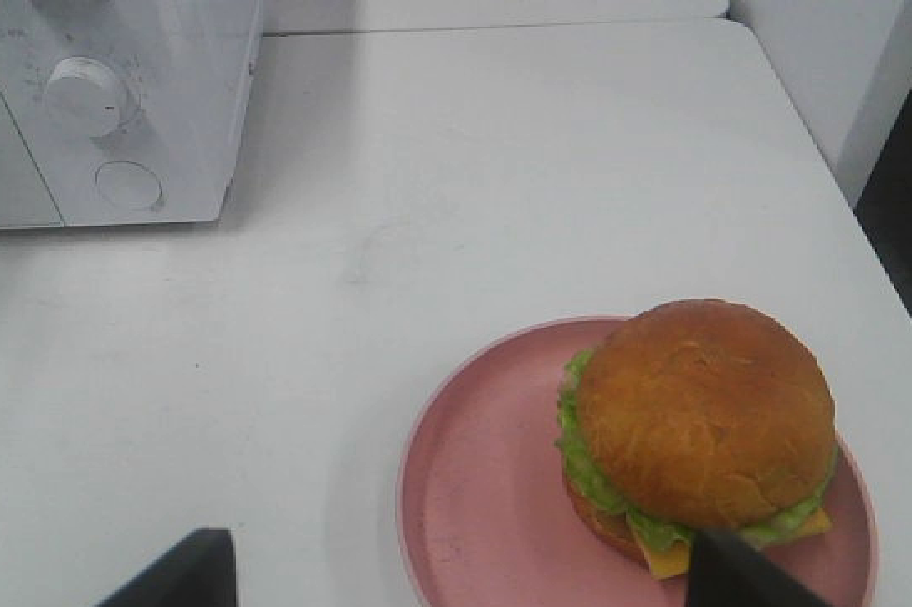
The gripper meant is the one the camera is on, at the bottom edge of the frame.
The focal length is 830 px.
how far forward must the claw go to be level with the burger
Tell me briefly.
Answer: The burger: 6.9 inches.
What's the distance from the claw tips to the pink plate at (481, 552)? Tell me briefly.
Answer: About 10.3 inches.
